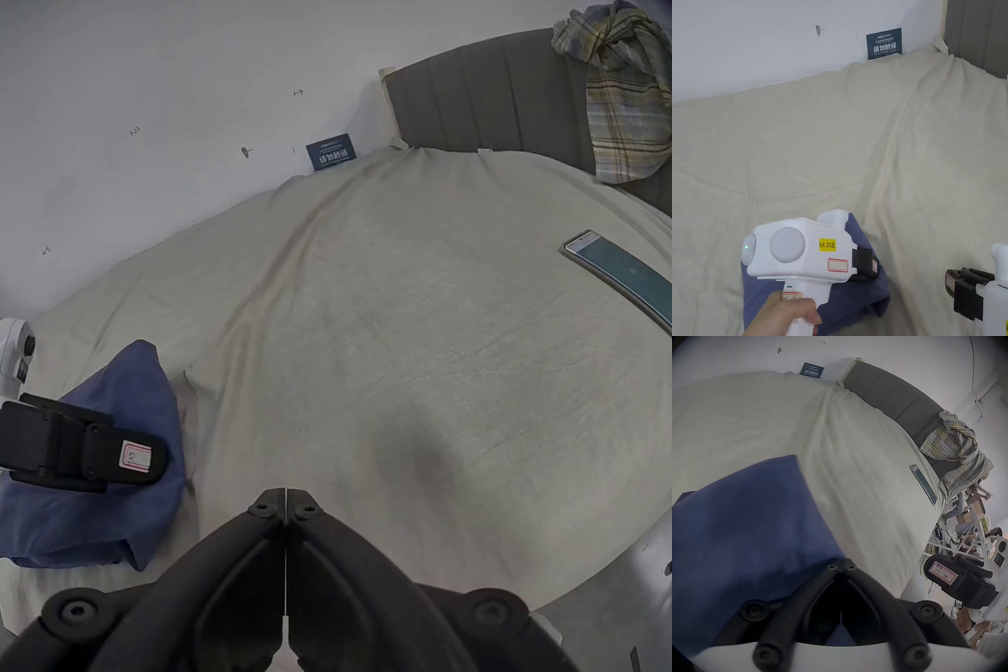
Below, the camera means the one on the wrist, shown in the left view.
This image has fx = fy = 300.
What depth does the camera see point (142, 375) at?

0.188 metres

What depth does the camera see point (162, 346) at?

0.327 metres

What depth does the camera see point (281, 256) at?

0.411 metres

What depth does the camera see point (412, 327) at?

0.241 metres

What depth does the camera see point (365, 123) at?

1.007 metres

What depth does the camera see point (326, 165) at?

1.074 metres

